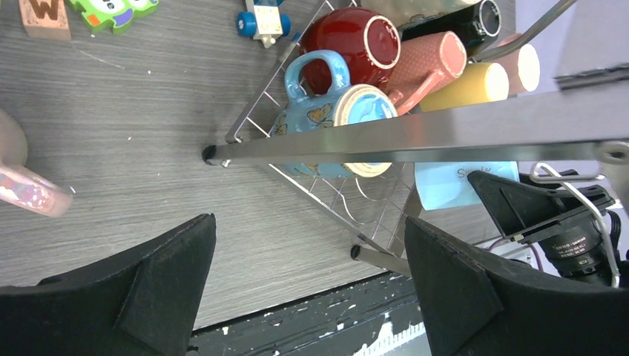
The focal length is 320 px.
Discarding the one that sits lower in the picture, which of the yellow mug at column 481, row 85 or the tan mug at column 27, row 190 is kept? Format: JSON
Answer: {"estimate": "the yellow mug"}
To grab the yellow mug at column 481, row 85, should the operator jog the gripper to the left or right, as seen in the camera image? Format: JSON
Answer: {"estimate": "right"}
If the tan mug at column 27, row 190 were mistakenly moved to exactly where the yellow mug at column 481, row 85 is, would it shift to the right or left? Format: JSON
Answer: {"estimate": "right"}
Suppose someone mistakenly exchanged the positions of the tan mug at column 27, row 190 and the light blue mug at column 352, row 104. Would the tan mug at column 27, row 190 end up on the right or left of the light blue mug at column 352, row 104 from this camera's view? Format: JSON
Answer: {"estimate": "right"}
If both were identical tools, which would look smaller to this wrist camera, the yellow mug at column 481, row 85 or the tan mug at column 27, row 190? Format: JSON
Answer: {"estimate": "the yellow mug"}
